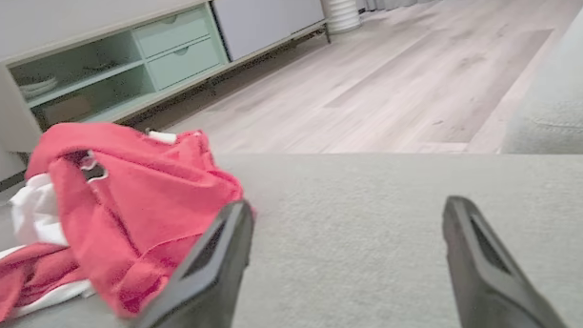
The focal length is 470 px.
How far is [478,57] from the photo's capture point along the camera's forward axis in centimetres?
195.9

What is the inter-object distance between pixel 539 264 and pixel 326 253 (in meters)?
0.136

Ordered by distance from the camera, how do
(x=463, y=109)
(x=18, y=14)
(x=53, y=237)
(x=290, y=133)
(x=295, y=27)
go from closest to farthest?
(x=53, y=237), (x=463, y=109), (x=290, y=133), (x=18, y=14), (x=295, y=27)

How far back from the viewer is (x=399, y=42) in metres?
2.674

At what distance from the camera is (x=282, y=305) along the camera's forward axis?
0.286 m

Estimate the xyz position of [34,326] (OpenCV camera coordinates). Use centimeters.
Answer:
(-18.9, 12.1, 36.2)

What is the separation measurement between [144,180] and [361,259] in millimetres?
187

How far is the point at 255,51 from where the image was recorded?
264.3 centimetres

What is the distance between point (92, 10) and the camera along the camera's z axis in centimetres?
233.5

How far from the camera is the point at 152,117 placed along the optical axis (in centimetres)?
263.8

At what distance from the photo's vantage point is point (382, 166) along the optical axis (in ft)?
1.441

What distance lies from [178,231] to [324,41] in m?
3.103

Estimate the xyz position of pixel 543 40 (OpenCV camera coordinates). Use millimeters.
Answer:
(1089, -537, 1937)

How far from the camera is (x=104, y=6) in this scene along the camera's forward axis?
2.378 meters

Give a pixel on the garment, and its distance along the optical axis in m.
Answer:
(110, 223), 0.376 m

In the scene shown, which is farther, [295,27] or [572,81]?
[295,27]

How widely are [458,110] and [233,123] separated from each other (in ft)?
3.254
